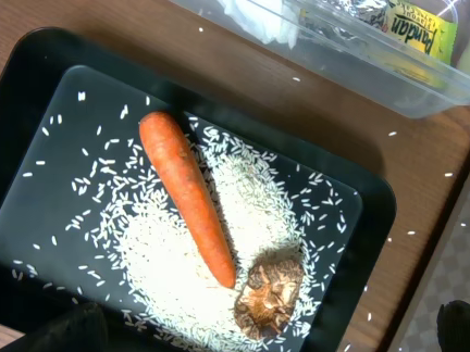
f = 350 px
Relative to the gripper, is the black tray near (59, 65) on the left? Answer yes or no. yes
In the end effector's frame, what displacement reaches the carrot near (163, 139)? That's 2.9 in left, 0.1 in up and 6.3 in forward.
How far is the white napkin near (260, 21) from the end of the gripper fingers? roughly 8.4 in
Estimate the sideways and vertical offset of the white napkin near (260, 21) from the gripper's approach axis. In the gripper's frame, pointing the fingers straight at the white napkin near (260, 21) calls for a shift of 0.3 in left and 2.9 in up.
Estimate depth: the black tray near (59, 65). Looks like 9.9 in.
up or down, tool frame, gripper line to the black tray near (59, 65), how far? Move 1.8 in up.
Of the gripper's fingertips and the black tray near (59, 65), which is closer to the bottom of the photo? The gripper's fingertips are closer to the bottom edge than the black tray near (59, 65).
